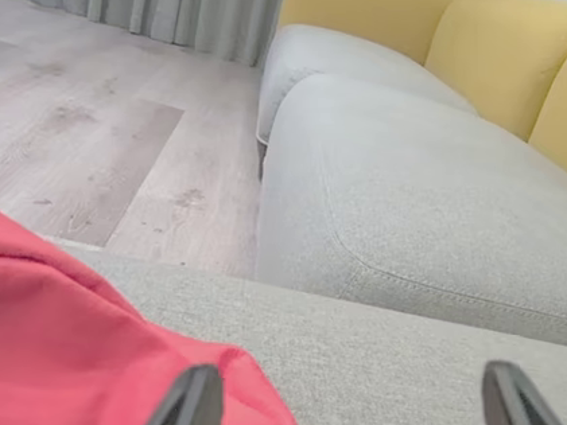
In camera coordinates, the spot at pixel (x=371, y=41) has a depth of 2.7 m.
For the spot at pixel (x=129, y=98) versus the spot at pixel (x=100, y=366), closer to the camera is the spot at pixel (x=100, y=366).
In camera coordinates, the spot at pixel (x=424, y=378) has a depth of 0.3 m.
